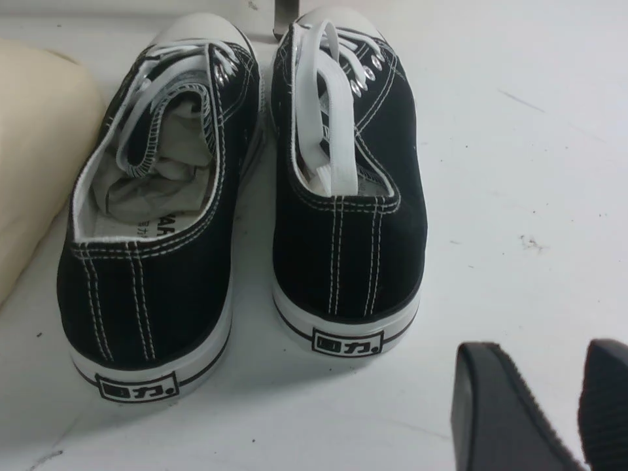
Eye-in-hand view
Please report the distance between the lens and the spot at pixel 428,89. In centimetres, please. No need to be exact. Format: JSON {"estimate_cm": 44}
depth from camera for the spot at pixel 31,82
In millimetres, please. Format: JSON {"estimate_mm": 322}
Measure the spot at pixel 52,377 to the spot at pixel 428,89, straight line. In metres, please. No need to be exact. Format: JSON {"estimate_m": 0.32}
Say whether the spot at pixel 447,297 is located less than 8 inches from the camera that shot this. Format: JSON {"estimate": false}
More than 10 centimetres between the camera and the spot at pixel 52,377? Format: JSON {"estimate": true}
